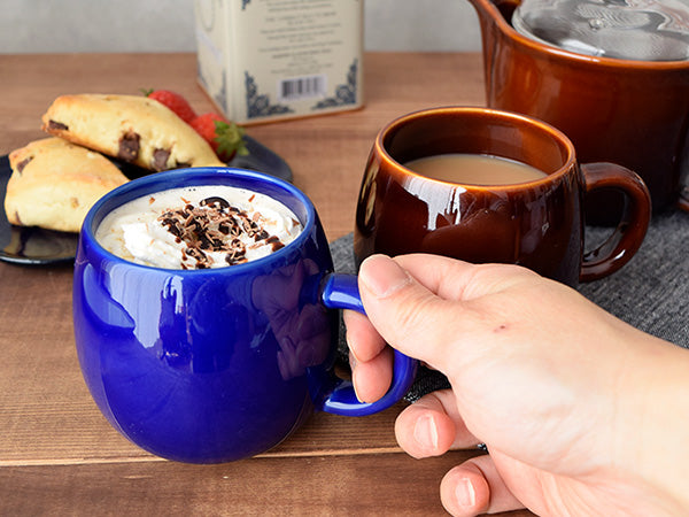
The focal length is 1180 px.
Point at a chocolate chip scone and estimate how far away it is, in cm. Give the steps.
Location: (130, 131)
Endpoints: (47, 110), (222, 163)
Apparent span = √((222 - 47)² + (163 - 110)²) = 183 px
Actual span ≈ 9.6 cm
Distance = focal length × actual span / apparent span = 1180 × 9.6 / 183 = 61.9 cm
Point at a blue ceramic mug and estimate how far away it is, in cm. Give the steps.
Location: (216, 336)
Endpoints: (74, 313), (413, 368)
Apparent span = √((413 - 74)² + (368 - 313)²) = 343 px
Actual span ≈ 12.0 cm
Distance = focal length × actual span / apparent span = 1180 × 12.0 / 343 = 41.3 cm
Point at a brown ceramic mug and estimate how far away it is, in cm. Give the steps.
Location: (494, 208)
Endpoints: (363, 178), (648, 222)
Apparent span = √((648 - 363)² + (222 - 178)²) = 288 px
Actual span ≈ 11.4 cm
Distance = focal length × actual span / apparent span = 1180 × 11.4 / 288 = 46.7 cm
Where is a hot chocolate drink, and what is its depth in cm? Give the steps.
Location: (199, 226)
Endpoints: (95, 236), (300, 224)
Apparent span = √((300 - 95)² + (236 - 224)²) = 205 px
Actual span ≈ 7.6 cm
Distance = focal length × actual span / apparent span = 1180 × 7.6 / 205 = 43.7 cm
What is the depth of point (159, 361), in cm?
40.3
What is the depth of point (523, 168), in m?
0.497
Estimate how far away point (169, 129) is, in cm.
62.6
